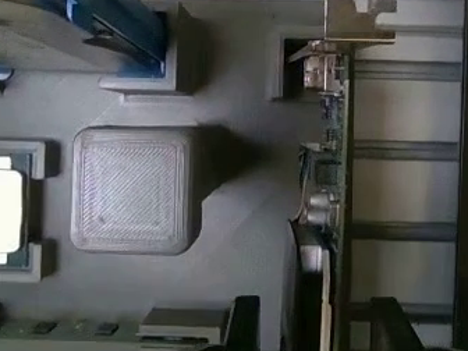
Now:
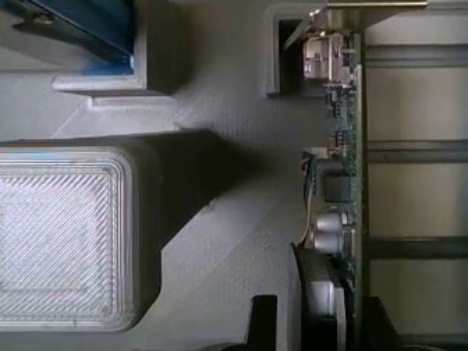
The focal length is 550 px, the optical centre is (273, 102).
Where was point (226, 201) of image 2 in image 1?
[234, 185]
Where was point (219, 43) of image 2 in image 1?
[232, 53]
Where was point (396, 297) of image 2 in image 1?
[372, 271]
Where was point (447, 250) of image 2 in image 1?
[417, 233]
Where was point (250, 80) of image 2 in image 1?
[257, 85]
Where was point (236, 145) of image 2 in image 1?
[243, 139]
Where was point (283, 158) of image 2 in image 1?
[282, 151]
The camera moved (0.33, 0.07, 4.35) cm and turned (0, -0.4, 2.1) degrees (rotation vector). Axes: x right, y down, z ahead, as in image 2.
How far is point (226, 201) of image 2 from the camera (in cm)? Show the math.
Match in image 1: (234, 185)
Lens distortion: small
Without the rotation = (234, 185) rotated by (0, 0.4, -2.1) degrees = (241, 186)
Parallax in x = 241 - 226 = 15 px
Pixels from centre = 241 - 273 = -32 px
Depth = (focal length × move right - pixels from centre × move ahead) / parallax = (550 × 0.33 - (-32) × 4.35) / 15 = (181.5 - (-139.2)) / 15 = 320.7 / 15 = 21.4 cm
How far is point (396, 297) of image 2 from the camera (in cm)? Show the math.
Match in image 1: (372, 271)
Lens distortion: small
Without the rotation = (372, 271) rotated by (0, 0.4, -2.1) degrees = (382, 267)
Parallax in y = 267 - 297 = -30 px
Pixels from centre = 267 - 102 = 165 px
Depth = (focal length × move down - pixels from centre × move ahead) / parallax = (550 × 0.07 - 165 × 4.35) / (-30) = (38.5 - 717.75) / (-30) = -679.25 / (-30) = 22.6 cm
